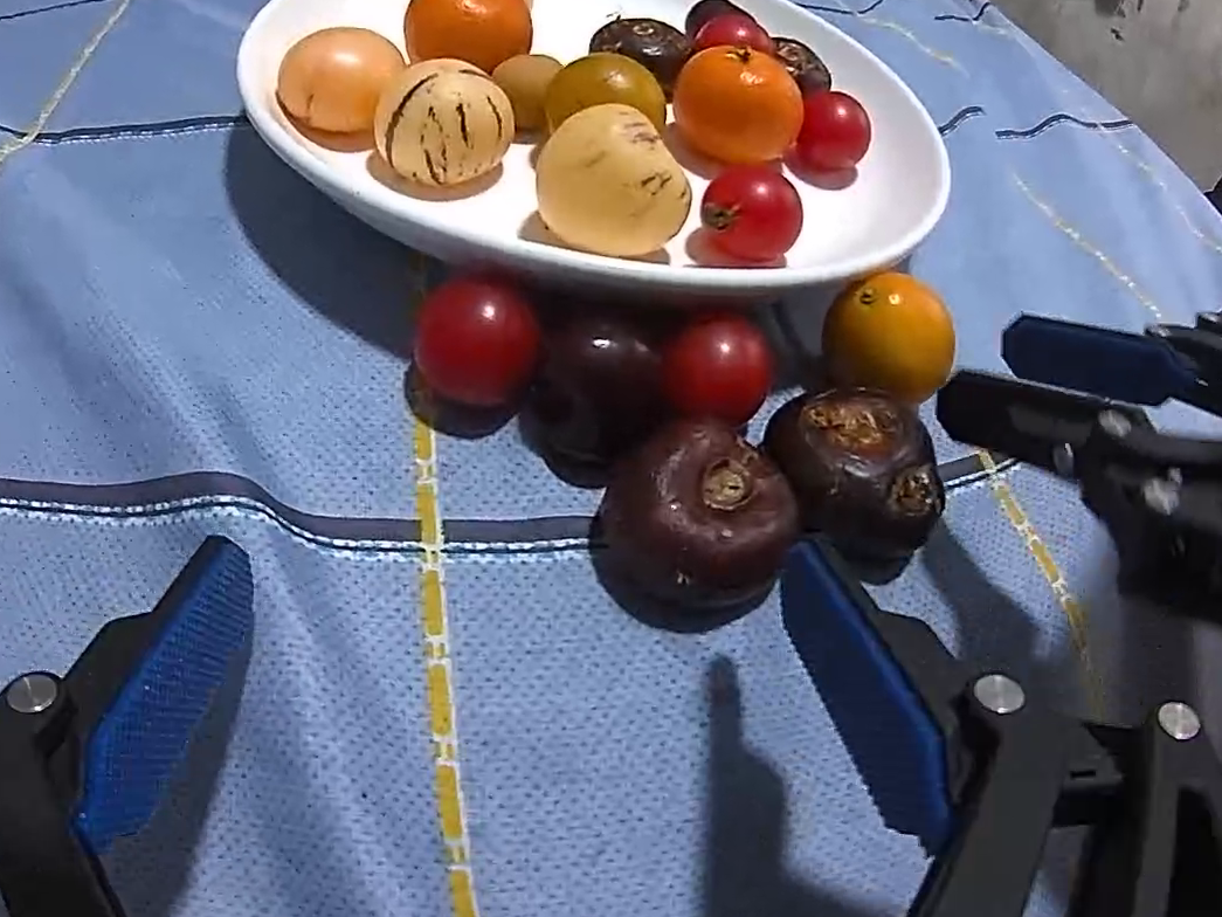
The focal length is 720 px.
Suppose you list the objects from nearest to farthest relative to the camera. Is the red tomato at (476,329) listed earlier than the dark brown round fruit at (639,39)?
Answer:
yes
Using screen coordinates where y increases downward, is the dy needed to move a cursor from the dark brown round fruit at (639,39) to the red tomato at (476,329) positive or negative?
Answer:
positive
